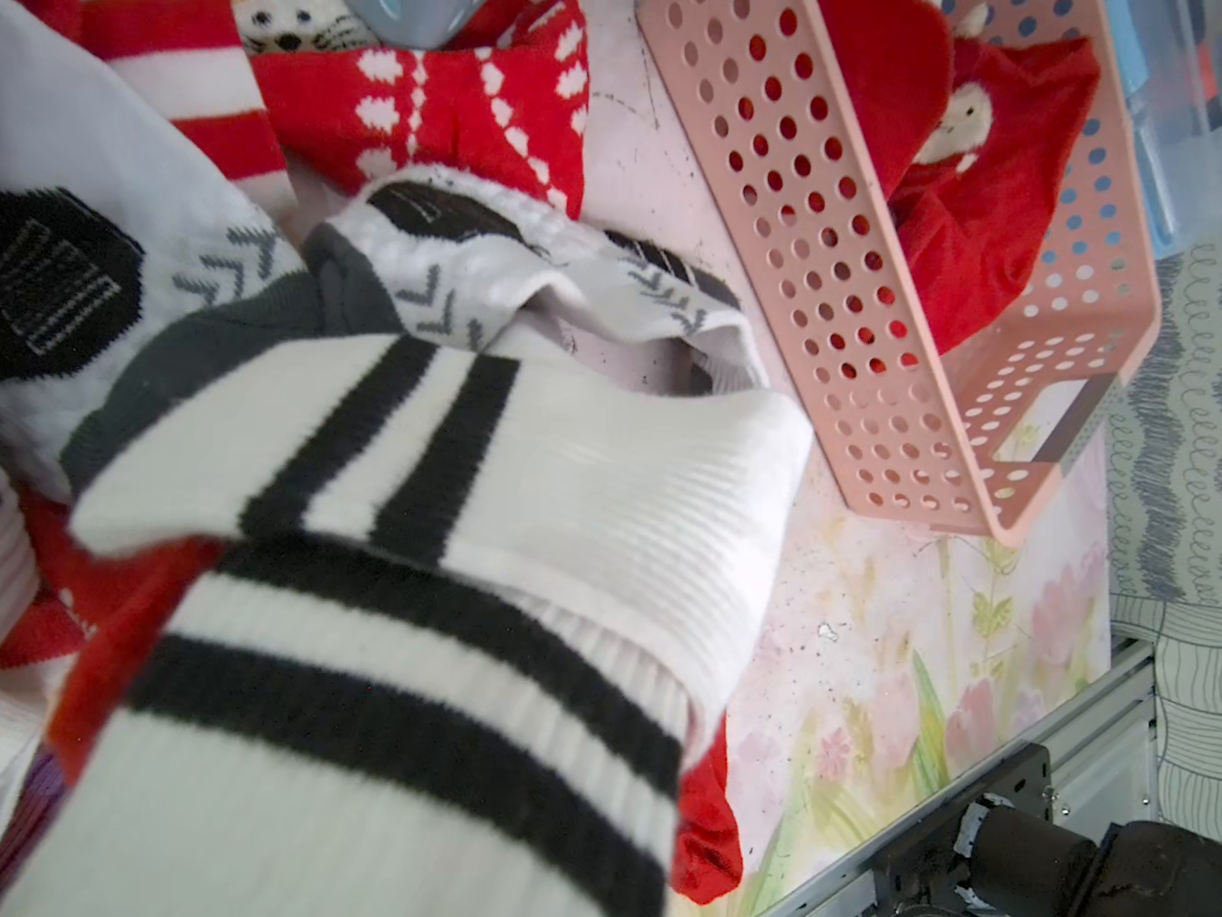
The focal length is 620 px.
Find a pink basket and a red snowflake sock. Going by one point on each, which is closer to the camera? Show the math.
Pink basket: at (916, 416), depth ≈ 28.0 cm
Red snowflake sock: at (490, 112), depth ≈ 22.1 cm
Depths: 22.1 < 28.0
Closer to the camera: red snowflake sock
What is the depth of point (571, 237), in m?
0.197
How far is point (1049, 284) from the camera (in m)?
0.386
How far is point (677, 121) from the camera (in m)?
0.288
